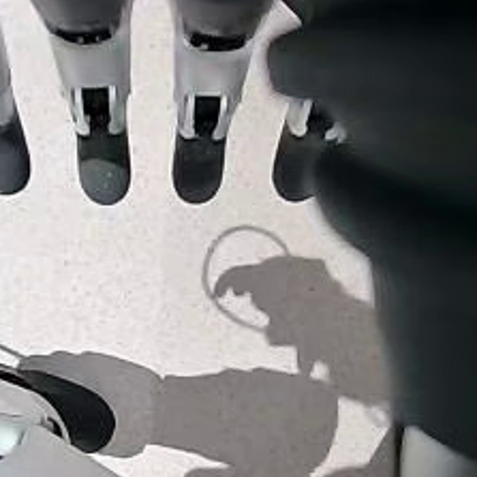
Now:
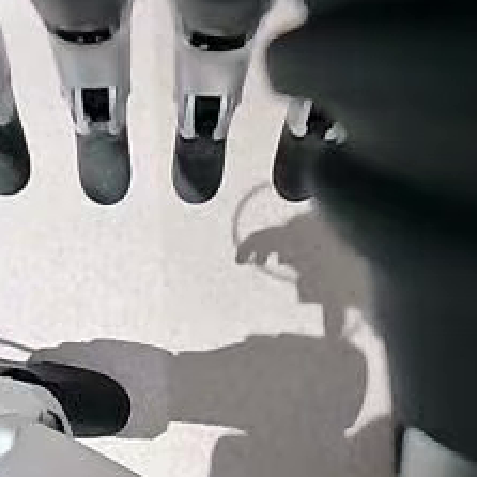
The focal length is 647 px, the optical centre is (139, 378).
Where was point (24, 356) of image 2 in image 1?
[14, 361]
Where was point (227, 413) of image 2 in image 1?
[208, 442]
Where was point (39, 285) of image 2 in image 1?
[40, 295]
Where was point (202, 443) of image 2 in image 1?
[179, 471]
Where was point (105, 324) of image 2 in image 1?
[100, 339]
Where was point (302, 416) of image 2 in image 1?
[283, 452]
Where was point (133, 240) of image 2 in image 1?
[137, 262]
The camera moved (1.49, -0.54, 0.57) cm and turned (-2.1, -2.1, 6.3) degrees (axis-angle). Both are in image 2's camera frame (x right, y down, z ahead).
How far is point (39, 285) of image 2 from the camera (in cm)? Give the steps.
In image 1: (40, 295)
Lens distortion: small
Without the rotation = (40, 295) rotated by (2.1, 2.1, -6.3) degrees = (54, 281)
Parallax in x = 54 − 39 = 15 px
Pixels from centre = 54 − 139 = -85 px
Depth = (focal length × move right − pixels from centre × move ahead) ÷ parallax = (647 × 1.49 − (-85) × 0.57) ÷ 15 = (964.03 − (-48.45)) ÷ 15 = 1012.48 ÷ 15 = 67.5 cm
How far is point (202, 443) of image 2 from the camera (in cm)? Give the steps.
In image 1: (179, 471)
Lens distortion: small
Without the rotation = (179, 471) rotated by (2.1, 2.1, -6.3) degrees = (211, 441)
Parallax in x = 211 − 202 = 9 px, too small to triangulate
Depth by eye ≈ 72.5 cm
